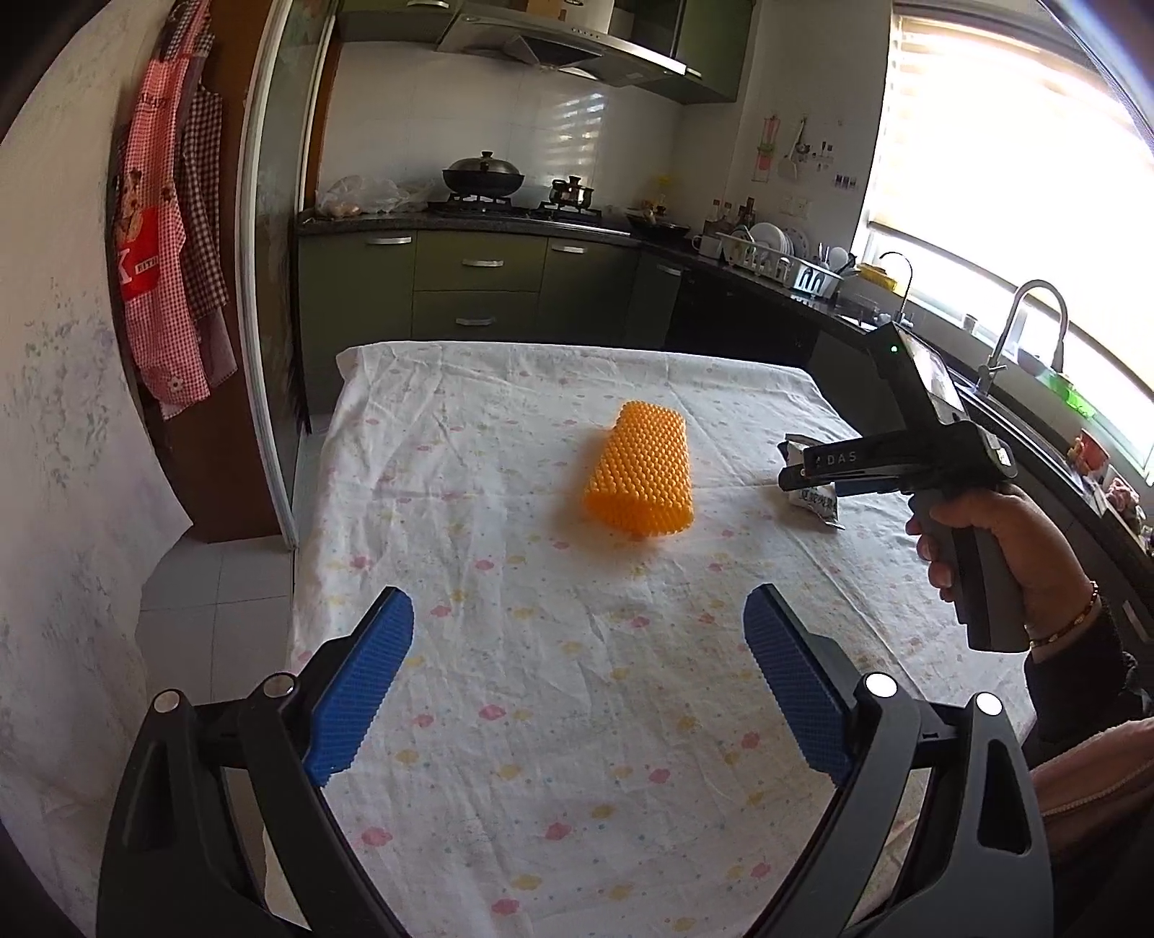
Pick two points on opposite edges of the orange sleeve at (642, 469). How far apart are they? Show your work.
Physical size: about 7.1 cm
Opposite edges: (599, 451), (692, 490)
Size in pixels = sqrt((692 - 599)^2 + (490 - 451)^2) = 101 px
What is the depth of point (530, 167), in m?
1.65
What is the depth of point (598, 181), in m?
1.81
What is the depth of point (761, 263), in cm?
136.1
